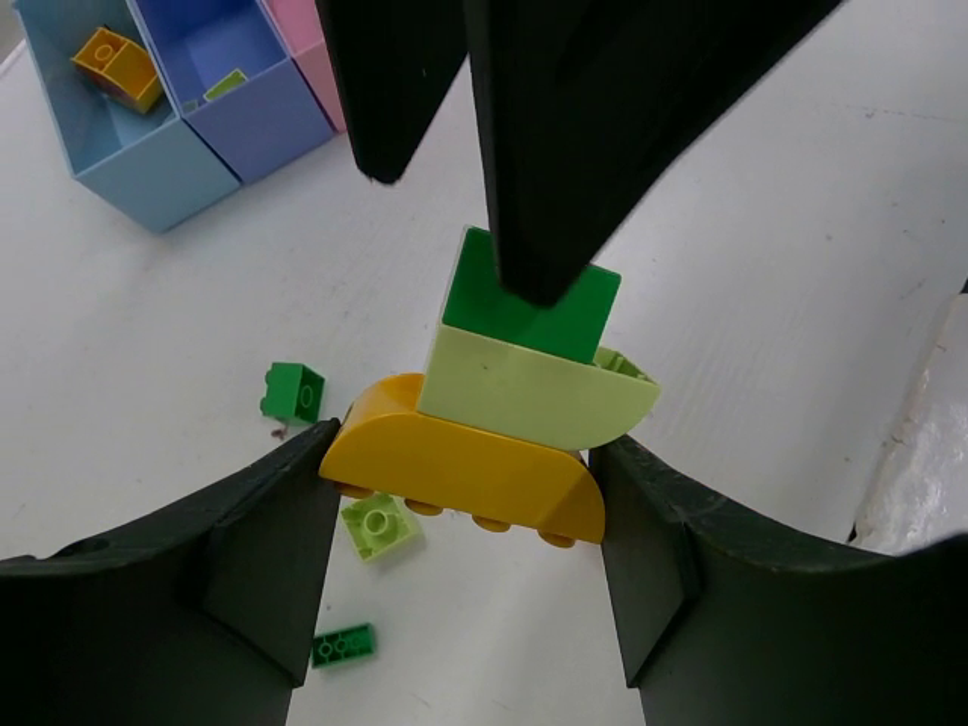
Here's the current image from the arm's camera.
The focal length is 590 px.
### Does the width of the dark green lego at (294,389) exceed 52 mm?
Nope.

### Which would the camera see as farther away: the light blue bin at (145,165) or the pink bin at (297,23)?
The pink bin.

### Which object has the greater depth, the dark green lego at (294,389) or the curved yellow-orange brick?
The dark green lego.

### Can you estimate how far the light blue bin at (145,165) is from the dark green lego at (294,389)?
173 mm.

